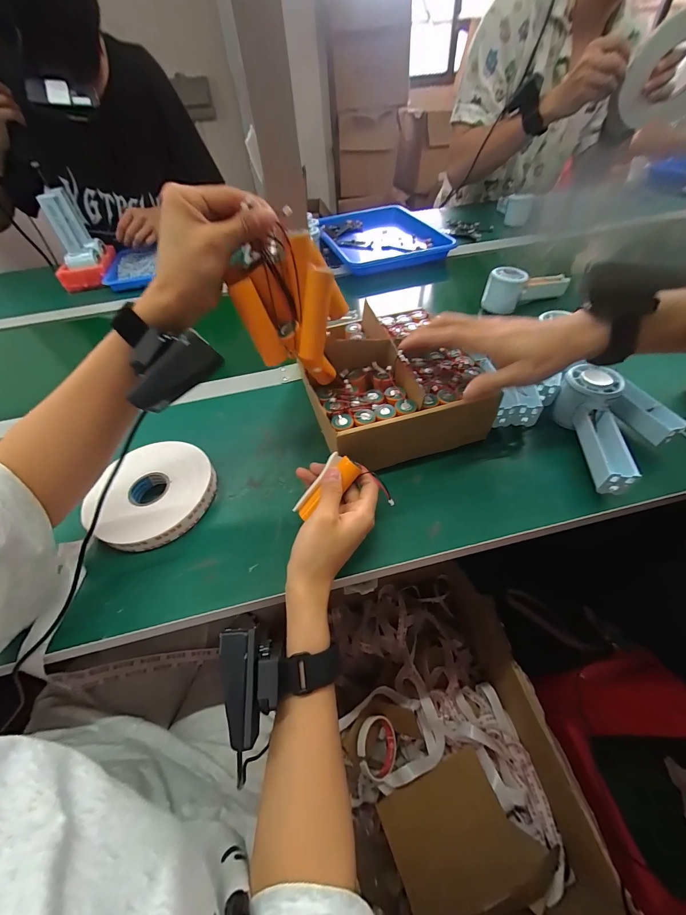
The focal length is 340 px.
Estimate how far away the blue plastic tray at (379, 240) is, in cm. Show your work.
Endpoints: (335, 258), (450, 237)
Real size ~ 28.8 cm
Size in pixels = sqrt((450 - 335)**2 + (258 - 237)**2) = 117 px
Depth = focal length * real size / size in pixels = 340 * 28.8 / 117 = 83.7 cm
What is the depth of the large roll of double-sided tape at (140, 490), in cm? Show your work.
Endpoints: (85, 497), (214, 497)
Real size ~ 14.1 cm
Size in pixels = 214 - 85 = 129 px
Depth = focal length * real size / size in pixels = 340 * 14.1 / 129 = 37.2 cm
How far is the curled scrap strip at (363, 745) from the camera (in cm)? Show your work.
Endpoints: (376, 715), (376, 781)
Real size ~ 11.5 cm
Size in pixels = 781 - 715 = 66 px
Depth = focal length * real size / size in pixels = 340 * 11.5 / 66 = 59.2 cm
